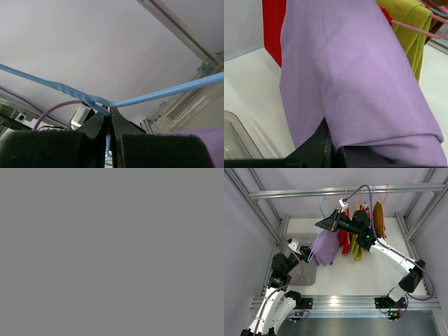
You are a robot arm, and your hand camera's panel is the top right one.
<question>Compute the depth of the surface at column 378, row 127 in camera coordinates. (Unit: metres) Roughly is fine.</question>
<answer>0.09</answer>
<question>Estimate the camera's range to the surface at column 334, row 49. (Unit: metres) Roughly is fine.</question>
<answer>0.12</answer>
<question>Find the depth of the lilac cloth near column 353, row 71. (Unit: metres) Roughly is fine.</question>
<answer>0.11</answer>
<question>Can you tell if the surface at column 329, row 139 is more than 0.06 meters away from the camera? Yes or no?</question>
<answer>yes</answer>
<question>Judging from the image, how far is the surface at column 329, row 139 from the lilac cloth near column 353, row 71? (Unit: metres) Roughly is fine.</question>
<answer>0.04</answer>
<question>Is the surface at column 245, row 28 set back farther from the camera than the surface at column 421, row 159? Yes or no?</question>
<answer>yes</answer>
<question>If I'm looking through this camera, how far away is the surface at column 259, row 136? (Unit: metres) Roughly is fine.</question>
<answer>0.48</answer>
